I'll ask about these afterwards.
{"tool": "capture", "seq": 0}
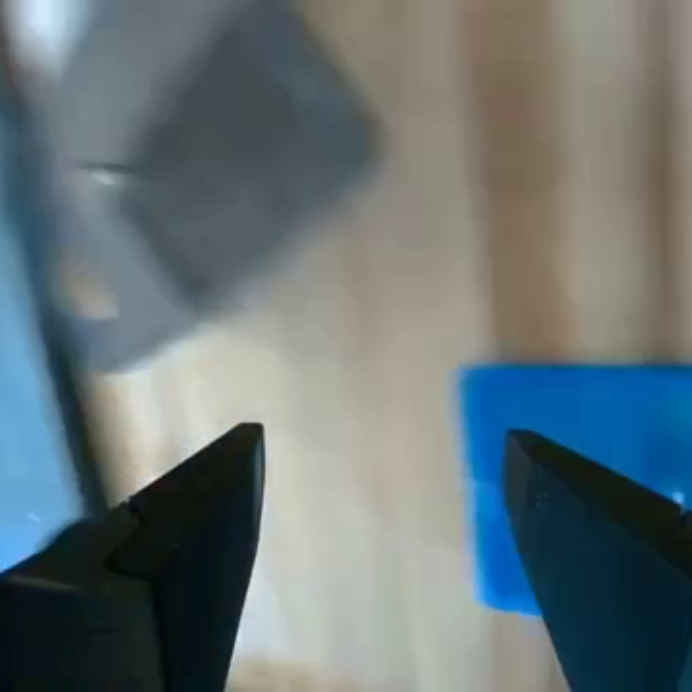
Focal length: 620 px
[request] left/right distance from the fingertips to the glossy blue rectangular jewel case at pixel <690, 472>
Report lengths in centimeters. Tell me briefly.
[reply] Looks like 14.5 cm to the right.
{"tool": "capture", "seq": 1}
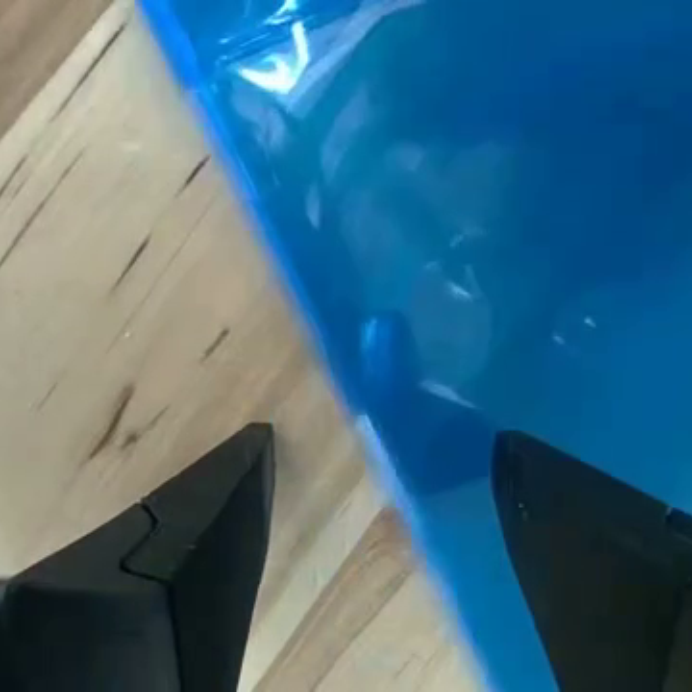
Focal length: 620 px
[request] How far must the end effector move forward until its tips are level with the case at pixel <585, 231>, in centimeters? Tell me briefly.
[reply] Something like 2.8 cm.
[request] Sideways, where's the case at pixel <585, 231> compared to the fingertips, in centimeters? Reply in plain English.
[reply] 3.9 cm to the right to line up with the case at pixel <585, 231>.
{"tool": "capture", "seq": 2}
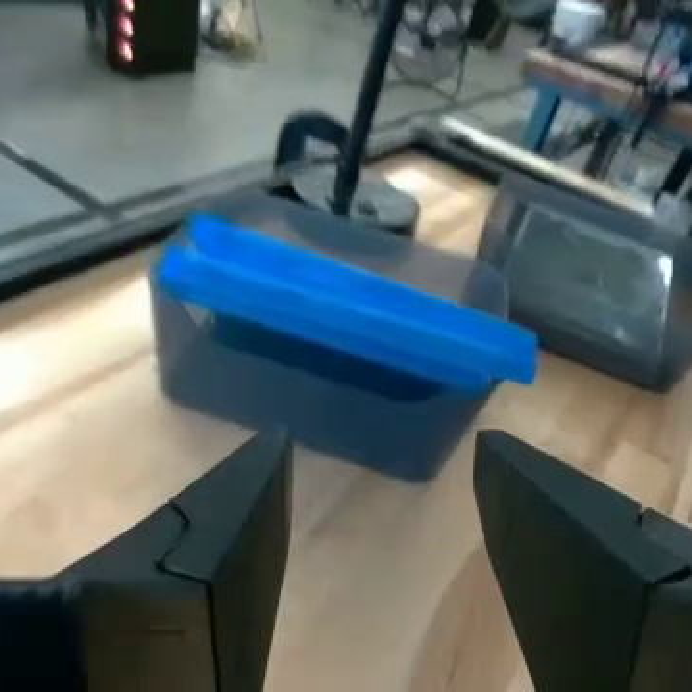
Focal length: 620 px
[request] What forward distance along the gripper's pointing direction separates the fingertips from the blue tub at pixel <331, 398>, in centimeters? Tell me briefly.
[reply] Something like 20.8 cm.
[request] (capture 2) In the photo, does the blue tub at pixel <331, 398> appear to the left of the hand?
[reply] yes
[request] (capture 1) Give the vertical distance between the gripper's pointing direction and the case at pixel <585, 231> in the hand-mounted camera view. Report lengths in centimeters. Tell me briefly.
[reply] About 3.6 cm up.
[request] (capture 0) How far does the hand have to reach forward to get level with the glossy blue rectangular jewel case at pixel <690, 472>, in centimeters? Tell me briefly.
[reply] About 14.3 cm along the axis.
